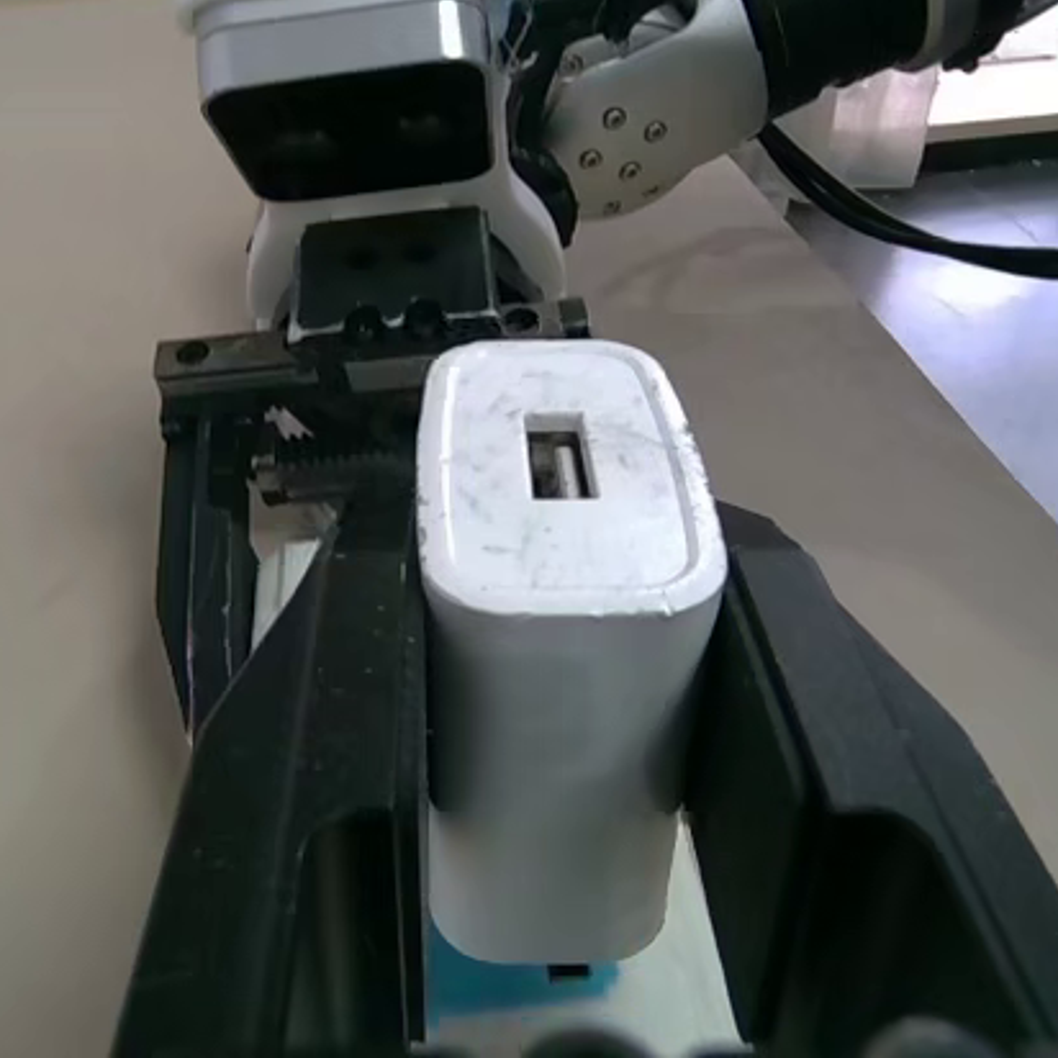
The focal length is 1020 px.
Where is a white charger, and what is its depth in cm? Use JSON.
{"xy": [555, 599], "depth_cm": 7.2}
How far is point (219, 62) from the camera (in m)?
0.142
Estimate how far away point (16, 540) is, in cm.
22.8
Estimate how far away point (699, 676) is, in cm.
7.8
